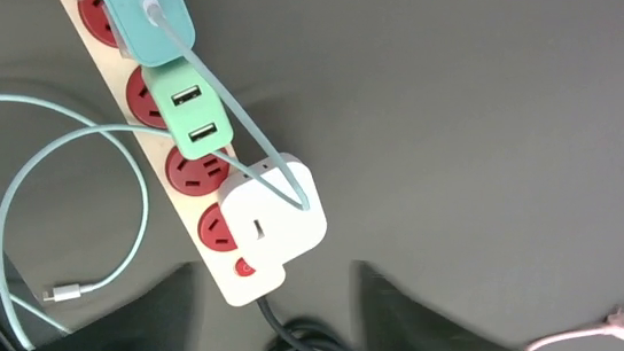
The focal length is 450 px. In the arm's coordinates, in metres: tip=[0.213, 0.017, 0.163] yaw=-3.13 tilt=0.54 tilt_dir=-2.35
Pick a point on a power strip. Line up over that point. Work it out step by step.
Power strip: pixel (241, 283)
Spot straight below the gripper: (179, 134)
Error right in the image ≈ 0.025 m
Error up in the image ≈ -0.100 m
Image right, in the arm's axes = (cos(yaw), sin(yaw)) = (cos(-3.13), sin(-3.13)) = (-1.000, -0.012)
Image up, in the arm's axes = (-sin(yaw), cos(yaw)) = (0.012, -1.000)
Move = error right × image right + error up × image up = 0.025 × (-1.000, -0.012) + (-0.100) × (0.012, -1.000) = (-0.026, 0.100) m
Target = tip + move = (0.213, 0.017) + (-0.026, 0.100) = (0.187, 0.117) m
Length of the move = √((-0.026)² + 0.100²) = 0.103 m
Lined up before the move (within 0.02 m)? 0.103 ≥ 0.02, so no
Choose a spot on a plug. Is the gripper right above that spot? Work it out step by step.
Plug: pixel (272, 232)
Spot straight below the gripper: (179, 134)
Error right in the image ≈ 0.040 m
Error up in the image ≈ -0.052 m
Image right, in the arm's axes = (cos(yaw), sin(yaw)) = (cos(-3.13), sin(-3.13)) = (-1.000, -0.012)
Image up, in the arm's axes = (-sin(yaw), cos(yaw)) = (0.012, -1.000)
Move = error right × image right + error up × image up = 0.040 × (-1.000, -0.012) + (-0.052) × (0.012, -1.000) = (-0.041, 0.052) m
Target = tip + move = (0.213, 0.017) + (-0.041, 0.052) = (0.172, 0.069) m
Length of the move = √((-0.041)² + 0.052²) = 0.066 m
Lined up (within 0.02 m)? 0.066 ≥ 0.02, so no
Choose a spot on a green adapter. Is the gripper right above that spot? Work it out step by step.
Green adapter: pixel (190, 108)
Spot straight below the gripper: (179, 134)
Error right in the image ≈ -0.007 m (measured in the arm's xy plane; from this camera angle, the point appears right of the landing spot)
Error up in the image ≈ 0.036 m
Image right, in the arm's axes = (cos(yaw), sin(yaw)) = (cos(-3.13), sin(-3.13)) = (-1.000, -0.012)
Image up, in the arm's axes = (-sin(yaw), cos(yaw)) = (0.012, -1.000)
Move = error right × image right + error up × image up = -0.007 × (-1.000, -0.012) + 0.036 × (0.012, -1.000) = (0.007, -0.036) m
Target = tip + move = (0.213, 0.017) + (0.007, -0.036) = (0.220, -0.019) m
Length of the move = √(0.007² + (-0.036)²) = 0.037 m
Lined up (within 0.02 m)? 0.037 ≥ 0.02, so no
